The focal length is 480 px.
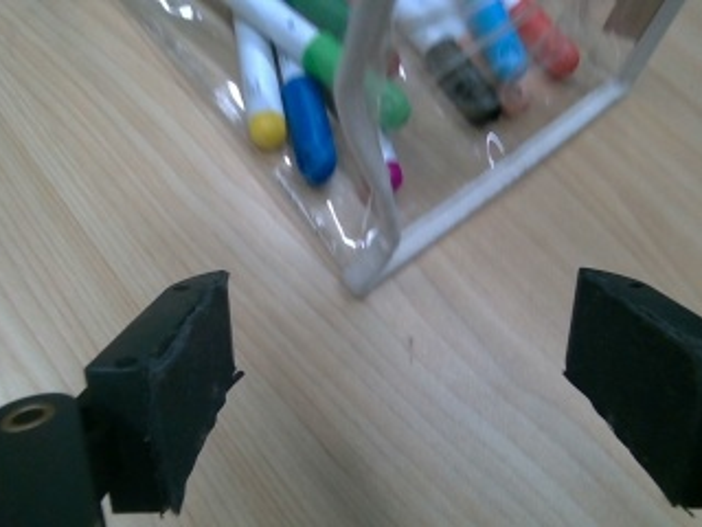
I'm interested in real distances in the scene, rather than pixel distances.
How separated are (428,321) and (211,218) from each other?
9.0cm

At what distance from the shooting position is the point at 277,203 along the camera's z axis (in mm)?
187

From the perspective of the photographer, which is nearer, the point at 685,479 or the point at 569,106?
the point at 685,479

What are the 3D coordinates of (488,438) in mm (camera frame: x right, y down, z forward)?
(48, 60, 164)

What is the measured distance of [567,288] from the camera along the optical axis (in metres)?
0.20

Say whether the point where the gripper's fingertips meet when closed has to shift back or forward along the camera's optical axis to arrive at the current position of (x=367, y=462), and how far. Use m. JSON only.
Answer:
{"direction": "forward", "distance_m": 0.041}

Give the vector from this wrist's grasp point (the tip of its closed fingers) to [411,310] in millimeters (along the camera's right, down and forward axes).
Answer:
(12, 11, 67)

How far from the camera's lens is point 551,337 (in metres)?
0.19

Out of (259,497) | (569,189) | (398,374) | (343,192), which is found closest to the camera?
(259,497)

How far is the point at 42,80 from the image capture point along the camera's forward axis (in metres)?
0.19

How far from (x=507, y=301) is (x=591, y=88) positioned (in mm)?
145

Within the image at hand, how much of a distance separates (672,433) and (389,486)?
10.1 cm

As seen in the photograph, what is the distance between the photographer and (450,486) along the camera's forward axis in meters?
0.15

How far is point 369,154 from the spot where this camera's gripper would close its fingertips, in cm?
3.8

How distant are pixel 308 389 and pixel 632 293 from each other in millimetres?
107

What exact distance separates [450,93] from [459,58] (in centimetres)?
1.7

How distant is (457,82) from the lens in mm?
223

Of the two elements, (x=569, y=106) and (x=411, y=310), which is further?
(x=569, y=106)

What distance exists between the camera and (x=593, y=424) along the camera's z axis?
0.17 metres

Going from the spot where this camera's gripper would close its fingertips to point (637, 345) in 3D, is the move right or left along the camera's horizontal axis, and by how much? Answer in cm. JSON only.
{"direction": "right", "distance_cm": 3.5}

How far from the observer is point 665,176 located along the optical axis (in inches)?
9.36

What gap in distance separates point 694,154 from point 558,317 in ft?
0.46

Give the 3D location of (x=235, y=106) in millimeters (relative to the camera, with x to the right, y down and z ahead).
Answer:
(-49, -67, 203)

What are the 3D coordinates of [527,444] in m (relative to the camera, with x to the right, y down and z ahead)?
(0.062, 0.064, 0.166)

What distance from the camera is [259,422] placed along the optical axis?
0.15m

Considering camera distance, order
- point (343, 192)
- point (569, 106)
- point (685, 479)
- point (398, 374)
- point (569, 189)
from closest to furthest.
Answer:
point (685, 479), point (398, 374), point (343, 192), point (569, 189), point (569, 106)

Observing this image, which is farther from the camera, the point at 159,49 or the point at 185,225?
the point at 159,49
